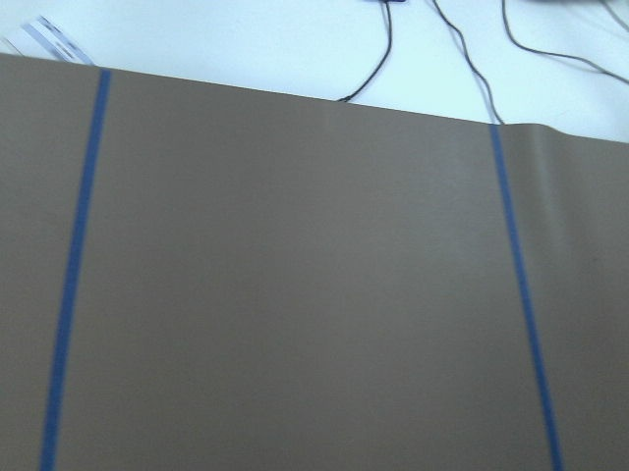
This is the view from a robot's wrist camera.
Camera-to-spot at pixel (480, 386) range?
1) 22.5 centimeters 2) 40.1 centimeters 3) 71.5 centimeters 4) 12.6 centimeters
2
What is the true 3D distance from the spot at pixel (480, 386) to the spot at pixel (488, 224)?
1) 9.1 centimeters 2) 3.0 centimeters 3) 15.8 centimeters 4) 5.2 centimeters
3
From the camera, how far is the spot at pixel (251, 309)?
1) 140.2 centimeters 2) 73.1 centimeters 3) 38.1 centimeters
3
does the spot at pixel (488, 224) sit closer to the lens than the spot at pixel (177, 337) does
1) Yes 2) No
2
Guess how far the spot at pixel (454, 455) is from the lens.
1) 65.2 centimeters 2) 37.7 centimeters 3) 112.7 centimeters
2
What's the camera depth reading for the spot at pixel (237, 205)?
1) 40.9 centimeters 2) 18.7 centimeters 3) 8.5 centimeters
1
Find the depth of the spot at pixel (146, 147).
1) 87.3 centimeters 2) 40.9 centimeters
2
